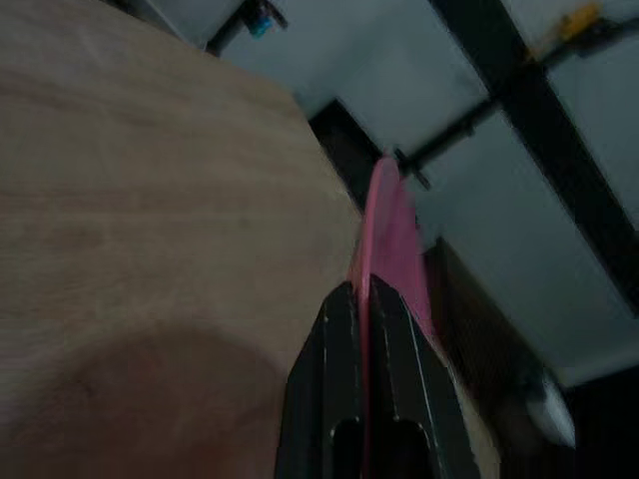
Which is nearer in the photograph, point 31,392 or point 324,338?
point 324,338

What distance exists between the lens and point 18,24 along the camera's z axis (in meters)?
0.292

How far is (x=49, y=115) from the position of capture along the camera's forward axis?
27.5 cm

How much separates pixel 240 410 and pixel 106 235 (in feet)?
0.476

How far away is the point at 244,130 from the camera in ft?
1.599

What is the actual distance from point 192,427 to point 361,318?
7.70 inches

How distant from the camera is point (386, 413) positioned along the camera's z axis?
68 millimetres

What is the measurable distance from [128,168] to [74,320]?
134mm

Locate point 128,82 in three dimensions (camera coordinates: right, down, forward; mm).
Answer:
(-172, -142, 359)

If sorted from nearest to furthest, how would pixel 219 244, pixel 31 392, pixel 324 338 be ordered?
pixel 324 338 → pixel 31 392 → pixel 219 244

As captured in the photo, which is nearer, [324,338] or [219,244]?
[324,338]

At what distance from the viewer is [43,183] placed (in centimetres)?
24.6

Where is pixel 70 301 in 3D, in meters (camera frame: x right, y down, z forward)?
(-0.138, 0.033, 0.222)

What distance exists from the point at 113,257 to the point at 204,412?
0.112m

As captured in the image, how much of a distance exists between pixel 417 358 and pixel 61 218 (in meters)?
0.243

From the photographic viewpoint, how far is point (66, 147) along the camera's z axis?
272 millimetres

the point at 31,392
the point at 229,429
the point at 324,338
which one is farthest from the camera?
the point at 229,429

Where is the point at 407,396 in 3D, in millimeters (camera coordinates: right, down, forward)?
(15, 26, 69)

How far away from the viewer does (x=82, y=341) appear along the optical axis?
0.708 feet

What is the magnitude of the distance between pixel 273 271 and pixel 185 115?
7.08 inches

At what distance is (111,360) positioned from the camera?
223 millimetres

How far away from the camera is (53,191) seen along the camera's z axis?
0.248 metres

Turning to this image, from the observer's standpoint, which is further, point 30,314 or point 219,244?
point 219,244
